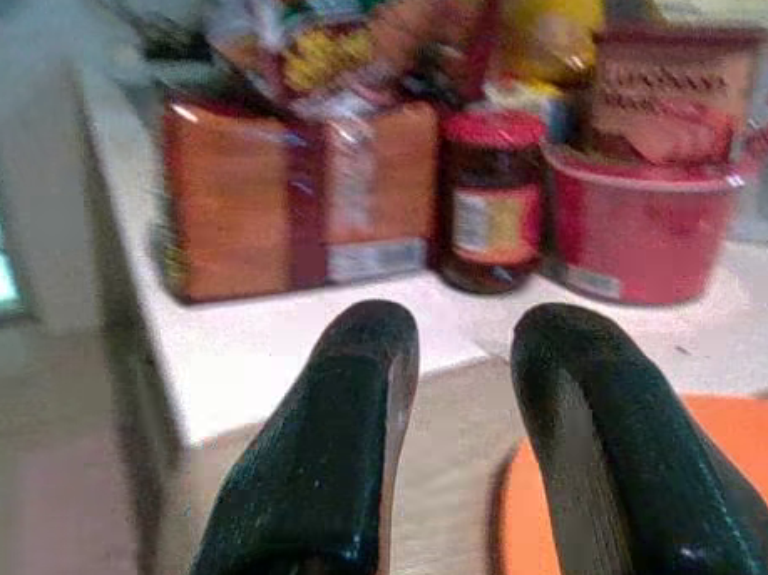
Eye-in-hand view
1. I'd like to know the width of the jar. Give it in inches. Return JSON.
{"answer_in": 2.3}
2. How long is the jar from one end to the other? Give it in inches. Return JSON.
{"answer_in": 4.5}
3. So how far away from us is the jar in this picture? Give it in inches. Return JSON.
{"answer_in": 15.8}
